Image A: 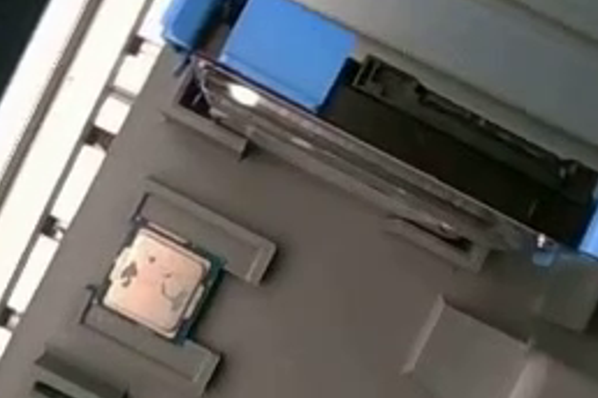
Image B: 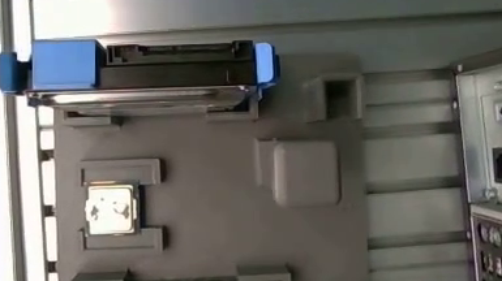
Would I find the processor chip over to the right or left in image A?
Left

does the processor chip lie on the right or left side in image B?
Left

